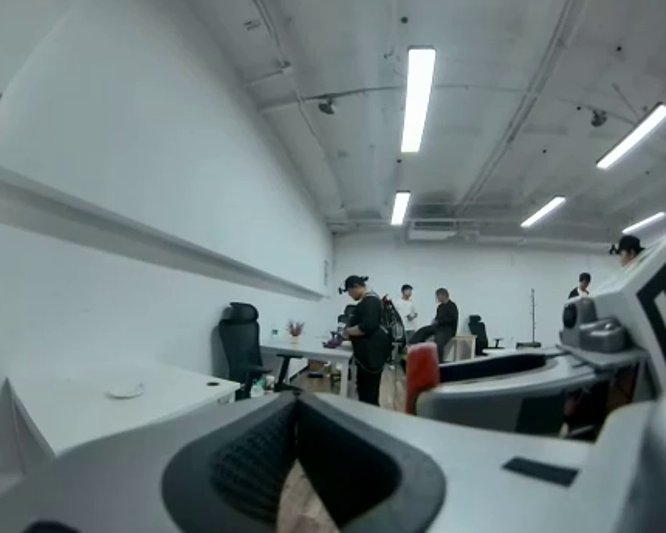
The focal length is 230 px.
Say which is more distant from the camera: the point at (405, 429) or the point at (188, 199). Answer in JSON.
Answer:
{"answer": "point at (188, 199)"}
For this image, determine the depth of the point at (435, 217). In cm, please. Answer in JSON.
Answer:
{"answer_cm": 480.0}
From the camera, how far is the point at (101, 206) in cm? Answer in JSON.
Answer:
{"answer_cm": 65.3}
Which is more close to camera, the point at (189, 196) or the point at (291, 287)? Answer in JSON.
Answer:
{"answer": "point at (189, 196)"}
Tell me how far it is between the point at (189, 196) and the point at (101, 206). In cm, please. Answer in JSON.
Answer:
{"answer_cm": 55.1}
I want to know how far the point at (353, 180) is from the camera. In cm, please. Answer in JSON.
Answer:
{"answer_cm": 377.5}
From the point at (353, 180), how far is the point at (291, 287) in cm? Answer in JSON.
Answer:
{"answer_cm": 202.3}
